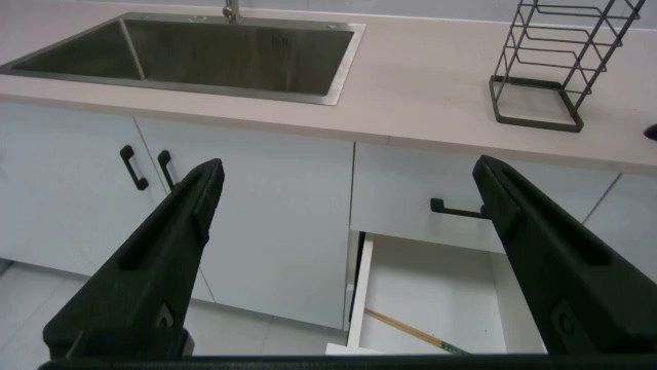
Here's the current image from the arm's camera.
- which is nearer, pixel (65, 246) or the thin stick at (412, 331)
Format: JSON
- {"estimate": "thin stick at (412, 331)"}
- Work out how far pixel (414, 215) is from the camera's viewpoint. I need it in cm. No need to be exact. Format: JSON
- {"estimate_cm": 60}
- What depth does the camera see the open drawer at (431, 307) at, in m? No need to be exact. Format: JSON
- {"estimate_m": 0.73}
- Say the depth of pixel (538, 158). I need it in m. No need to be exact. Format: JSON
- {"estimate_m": 0.46}
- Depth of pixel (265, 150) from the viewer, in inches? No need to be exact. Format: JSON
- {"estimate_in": 22}
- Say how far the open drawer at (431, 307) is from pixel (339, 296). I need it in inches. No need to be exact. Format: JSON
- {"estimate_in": 9}
